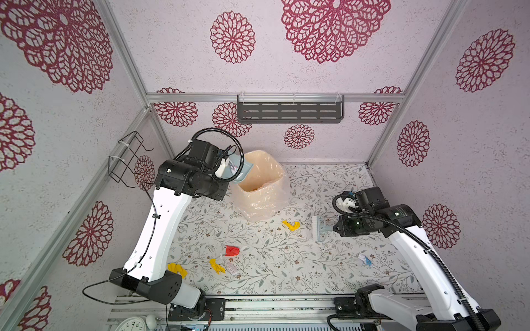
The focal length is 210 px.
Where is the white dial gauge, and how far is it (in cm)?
(135, 323), 69.4 cm
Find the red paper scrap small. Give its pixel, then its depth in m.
(230, 250), 0.891 m
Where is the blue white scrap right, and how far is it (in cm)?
(363, 258), 87.3 cm
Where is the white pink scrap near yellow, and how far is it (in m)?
(232, 267), 0.852 m
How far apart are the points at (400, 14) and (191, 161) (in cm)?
88.5
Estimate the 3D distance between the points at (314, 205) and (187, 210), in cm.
64.5
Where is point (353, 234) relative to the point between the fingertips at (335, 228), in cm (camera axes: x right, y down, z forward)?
2.2, -0.3, -10.2
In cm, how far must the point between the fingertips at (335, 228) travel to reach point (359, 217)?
14.7
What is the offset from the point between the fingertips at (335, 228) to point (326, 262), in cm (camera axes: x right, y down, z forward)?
0.8, 17.4, 12.7
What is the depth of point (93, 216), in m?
0.680
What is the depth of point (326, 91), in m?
0.943
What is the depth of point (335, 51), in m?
0.817
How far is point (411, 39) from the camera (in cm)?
78.7
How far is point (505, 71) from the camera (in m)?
0.577
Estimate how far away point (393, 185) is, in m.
1.088
